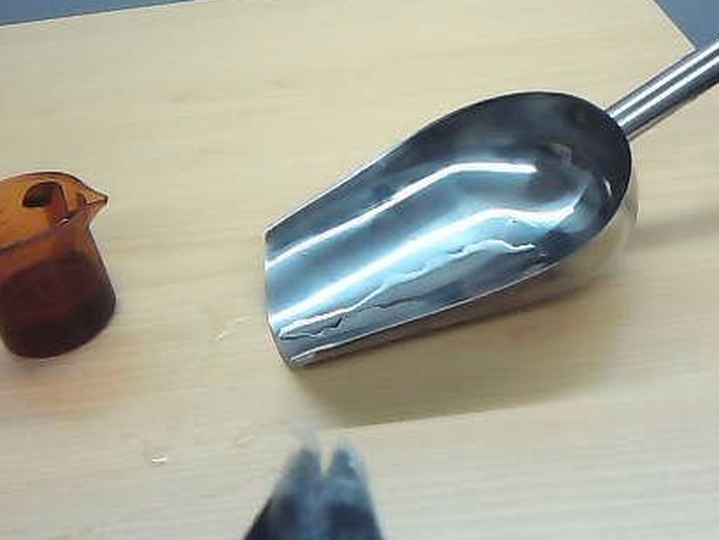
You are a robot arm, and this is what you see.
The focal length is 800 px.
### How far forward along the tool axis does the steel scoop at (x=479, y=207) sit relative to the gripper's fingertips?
23.3 centimetres.

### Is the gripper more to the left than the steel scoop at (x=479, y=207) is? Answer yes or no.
Yes.

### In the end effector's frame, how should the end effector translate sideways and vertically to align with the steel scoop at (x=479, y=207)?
Right: 4.0 centimetres, down: 12.7 centimetres.

